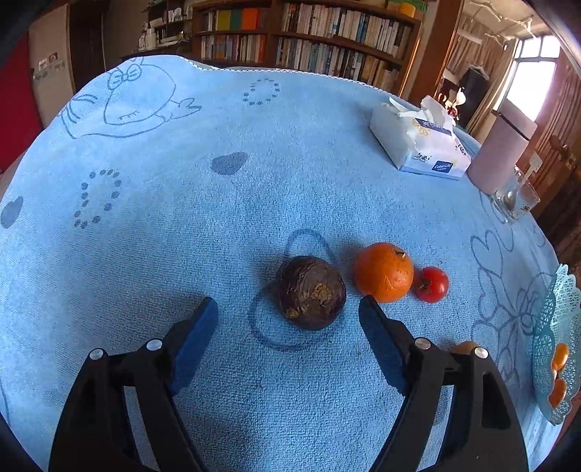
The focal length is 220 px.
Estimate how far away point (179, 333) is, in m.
0.077
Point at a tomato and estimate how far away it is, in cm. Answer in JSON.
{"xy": [430, 287], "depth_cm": 12.7}
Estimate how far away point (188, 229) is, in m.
0.142
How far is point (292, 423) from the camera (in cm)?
8.9
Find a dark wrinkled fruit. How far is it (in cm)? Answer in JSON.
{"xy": [311, 294], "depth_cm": 10.9}
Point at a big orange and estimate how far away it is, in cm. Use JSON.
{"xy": [384, 269], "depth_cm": 11.7}
